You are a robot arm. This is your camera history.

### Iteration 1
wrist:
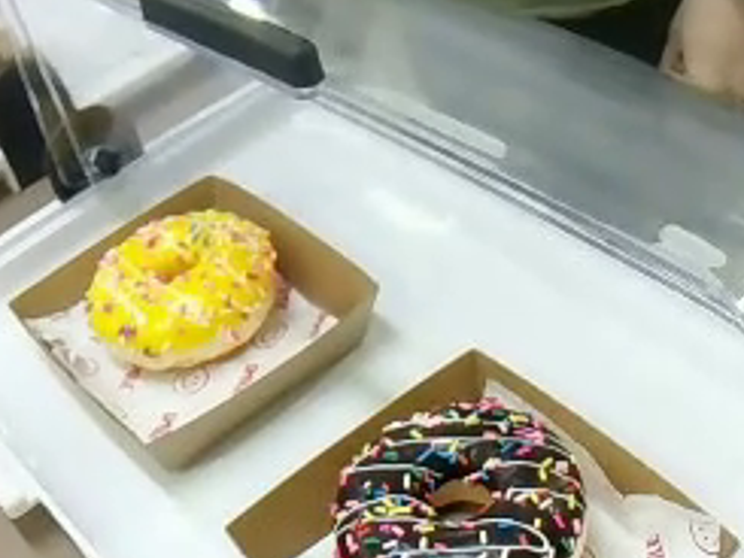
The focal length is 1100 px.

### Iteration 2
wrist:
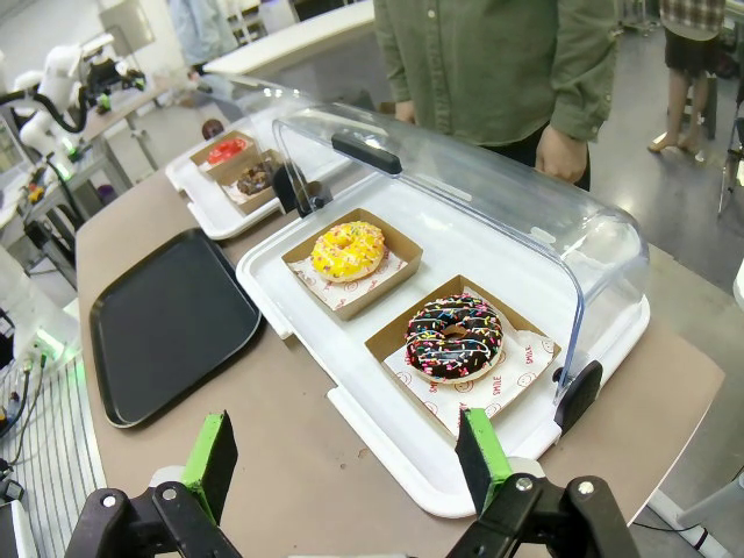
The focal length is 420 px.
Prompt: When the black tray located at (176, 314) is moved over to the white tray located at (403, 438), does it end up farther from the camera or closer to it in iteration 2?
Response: Closer

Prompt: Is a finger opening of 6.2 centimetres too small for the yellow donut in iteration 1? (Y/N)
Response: Y

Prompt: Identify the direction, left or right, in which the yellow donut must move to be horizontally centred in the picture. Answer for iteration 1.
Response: Right

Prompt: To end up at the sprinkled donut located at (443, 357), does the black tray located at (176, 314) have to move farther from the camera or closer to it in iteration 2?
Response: Closer

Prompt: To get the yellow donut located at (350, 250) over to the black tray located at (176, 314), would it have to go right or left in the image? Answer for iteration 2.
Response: Left

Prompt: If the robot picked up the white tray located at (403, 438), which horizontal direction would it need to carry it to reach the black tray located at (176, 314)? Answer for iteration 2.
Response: Left

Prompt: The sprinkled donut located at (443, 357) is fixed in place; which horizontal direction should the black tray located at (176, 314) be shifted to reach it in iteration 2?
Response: Right

